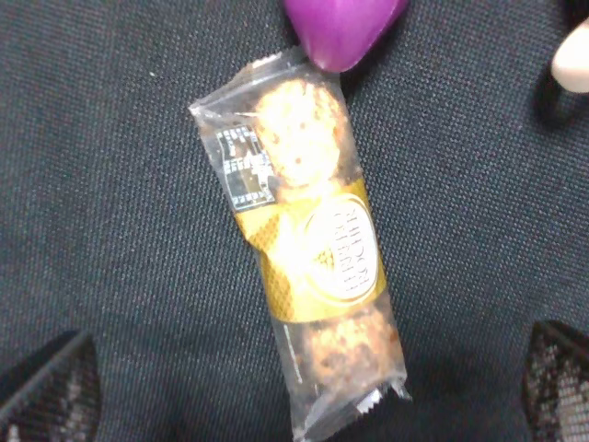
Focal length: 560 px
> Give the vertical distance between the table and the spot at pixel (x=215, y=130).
2.0 cm.
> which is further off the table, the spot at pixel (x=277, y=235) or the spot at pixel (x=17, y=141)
The spot at pixel (x=277, y=235).
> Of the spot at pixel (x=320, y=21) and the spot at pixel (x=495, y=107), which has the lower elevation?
The spot at pixel (x=495, y=107).
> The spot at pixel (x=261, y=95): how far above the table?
2.2 cm.
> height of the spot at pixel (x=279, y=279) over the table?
2.9 cm.
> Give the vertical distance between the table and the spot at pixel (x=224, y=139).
1.8 cm.
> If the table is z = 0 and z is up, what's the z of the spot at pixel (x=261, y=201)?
2.5 cm.
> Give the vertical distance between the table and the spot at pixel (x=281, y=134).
2.6 cm.
